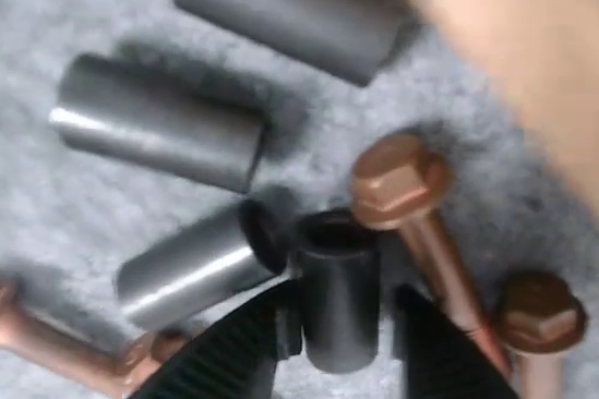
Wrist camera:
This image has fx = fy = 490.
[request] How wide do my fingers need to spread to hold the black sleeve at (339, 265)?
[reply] 1.6 centimetres
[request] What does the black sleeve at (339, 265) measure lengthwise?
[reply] 3.7 centimetres
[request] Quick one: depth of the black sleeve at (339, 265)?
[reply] 9.5 centimetres
